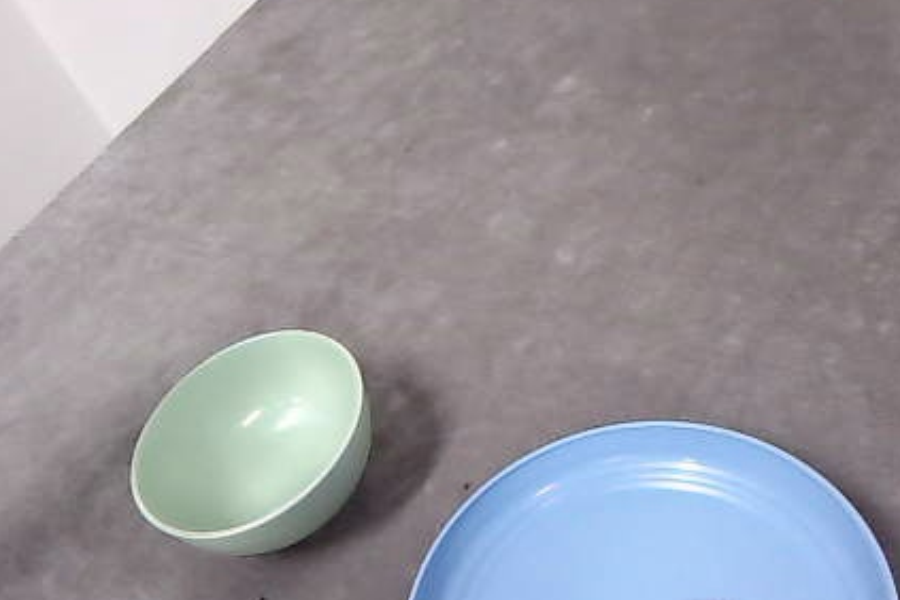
- Wider than 6.4 centimetres? I mean the green bowl.
[A] Yes
[B] No
- A
